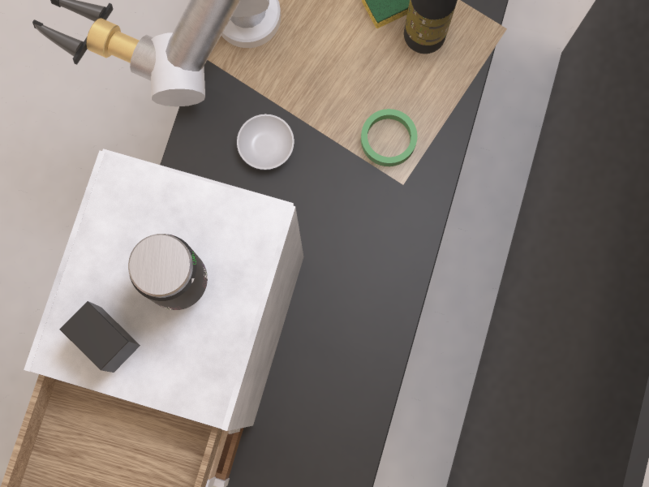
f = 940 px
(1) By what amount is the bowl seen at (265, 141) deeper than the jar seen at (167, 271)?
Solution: about 0.58 meters
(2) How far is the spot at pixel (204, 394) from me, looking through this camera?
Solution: about 1.18 meters
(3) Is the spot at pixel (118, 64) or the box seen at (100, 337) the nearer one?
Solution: the box seen at (100, 337)
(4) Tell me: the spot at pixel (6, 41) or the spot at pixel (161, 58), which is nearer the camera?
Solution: the spot at pixel (161, 58)
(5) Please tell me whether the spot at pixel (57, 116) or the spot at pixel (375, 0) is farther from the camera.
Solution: the spot at pixel (57, 116)
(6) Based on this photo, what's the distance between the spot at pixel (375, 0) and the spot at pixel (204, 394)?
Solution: about 0.83 meters
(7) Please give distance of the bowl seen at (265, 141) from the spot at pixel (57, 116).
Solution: about 1.03 meters
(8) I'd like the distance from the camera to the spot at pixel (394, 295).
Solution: about 1.61 meters
